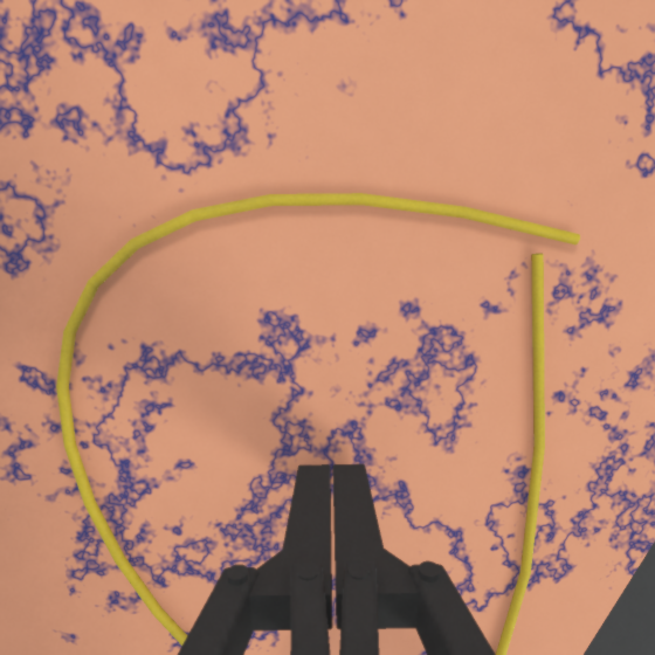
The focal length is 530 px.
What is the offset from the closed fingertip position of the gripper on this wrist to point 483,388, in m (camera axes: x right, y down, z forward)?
(0.046, -0.027, 0.001)

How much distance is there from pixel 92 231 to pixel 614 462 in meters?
0.171

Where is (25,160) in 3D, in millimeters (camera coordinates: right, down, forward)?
(-79, -44, 140)

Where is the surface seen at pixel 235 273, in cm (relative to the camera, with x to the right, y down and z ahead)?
(-2.6, -1.5, 14.9)

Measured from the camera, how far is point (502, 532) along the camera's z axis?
173 millimetres

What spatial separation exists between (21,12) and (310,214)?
86 mm

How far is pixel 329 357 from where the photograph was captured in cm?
15.6

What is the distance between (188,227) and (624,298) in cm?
12.7

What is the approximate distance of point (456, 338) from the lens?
157 mm

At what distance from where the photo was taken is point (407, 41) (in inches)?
5.46

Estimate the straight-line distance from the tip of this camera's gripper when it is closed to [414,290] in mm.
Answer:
61

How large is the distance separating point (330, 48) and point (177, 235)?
0.208 feet

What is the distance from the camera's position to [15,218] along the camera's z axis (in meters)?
0.143

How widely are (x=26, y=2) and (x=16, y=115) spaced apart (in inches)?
1.05

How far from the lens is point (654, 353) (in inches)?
6.38

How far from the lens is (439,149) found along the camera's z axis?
145 mm

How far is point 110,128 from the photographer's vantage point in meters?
0.139

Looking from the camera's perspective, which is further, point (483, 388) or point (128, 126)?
point (483, 388)

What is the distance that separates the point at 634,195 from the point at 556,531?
10.7cm

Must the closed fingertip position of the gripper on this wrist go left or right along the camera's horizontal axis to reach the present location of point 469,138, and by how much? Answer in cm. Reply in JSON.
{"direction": "right", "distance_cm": 3.7}

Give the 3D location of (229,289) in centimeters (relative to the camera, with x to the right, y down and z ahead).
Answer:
(-2.7, -1.1, 15.0)

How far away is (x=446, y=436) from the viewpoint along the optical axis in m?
0.164
